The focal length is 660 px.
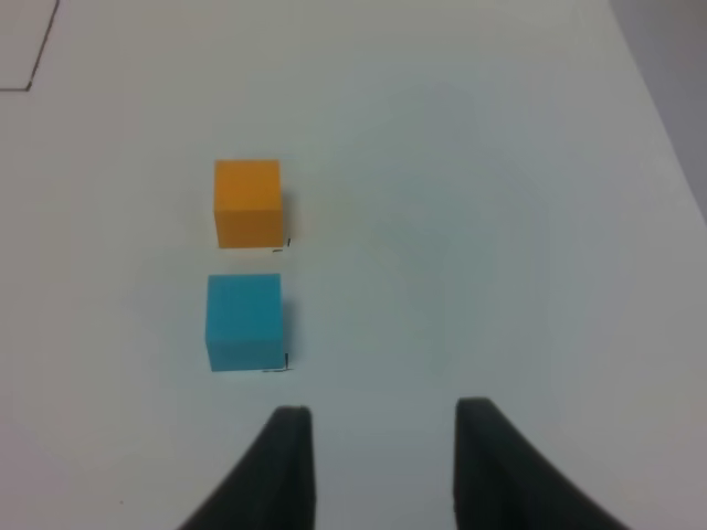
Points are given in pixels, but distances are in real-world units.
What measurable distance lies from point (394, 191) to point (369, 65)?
13.6cm

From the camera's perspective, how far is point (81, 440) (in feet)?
1.156

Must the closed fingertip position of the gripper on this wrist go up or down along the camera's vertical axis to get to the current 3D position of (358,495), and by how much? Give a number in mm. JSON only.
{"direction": "down", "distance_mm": 85}

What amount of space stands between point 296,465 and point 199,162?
40.2 cm

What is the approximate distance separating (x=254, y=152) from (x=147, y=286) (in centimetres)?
13.0

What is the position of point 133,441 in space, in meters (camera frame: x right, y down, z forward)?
(-0.115, 0.090, 0.353)

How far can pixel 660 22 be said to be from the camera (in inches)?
23.38

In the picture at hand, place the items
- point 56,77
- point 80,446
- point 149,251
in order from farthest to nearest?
point 56,77
point 149,251
point 80,446

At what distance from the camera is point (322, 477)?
13.68 inches

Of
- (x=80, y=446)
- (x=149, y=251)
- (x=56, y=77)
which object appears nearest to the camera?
(x=80, y=446)

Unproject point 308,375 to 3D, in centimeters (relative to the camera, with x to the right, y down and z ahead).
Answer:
(-2.4, 6.1, 38.1)

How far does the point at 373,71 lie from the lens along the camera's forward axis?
54.0 centimetres

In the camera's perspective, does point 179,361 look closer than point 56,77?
Yes

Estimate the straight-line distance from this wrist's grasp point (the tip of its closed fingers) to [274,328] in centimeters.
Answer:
23.9

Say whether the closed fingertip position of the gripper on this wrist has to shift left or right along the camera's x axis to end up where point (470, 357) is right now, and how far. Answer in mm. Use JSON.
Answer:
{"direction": "right", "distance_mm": 66}

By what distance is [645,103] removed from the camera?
1.752 ft

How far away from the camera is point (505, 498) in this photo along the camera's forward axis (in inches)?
3.38

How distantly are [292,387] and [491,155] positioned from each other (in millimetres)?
234

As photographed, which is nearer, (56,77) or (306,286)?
(306,286)

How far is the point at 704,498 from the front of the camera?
0.351 metres

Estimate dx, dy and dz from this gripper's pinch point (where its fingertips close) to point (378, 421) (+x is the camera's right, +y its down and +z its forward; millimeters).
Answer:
(10, 53, 248)

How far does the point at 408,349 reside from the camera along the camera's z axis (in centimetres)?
39.4

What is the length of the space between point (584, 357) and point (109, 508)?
0.274 meters

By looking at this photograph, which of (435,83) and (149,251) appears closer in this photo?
(149,251)

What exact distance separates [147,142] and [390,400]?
0.843 feet

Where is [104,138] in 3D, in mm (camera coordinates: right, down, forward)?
(-176, -93, 479)

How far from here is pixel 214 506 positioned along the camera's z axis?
0.278ft
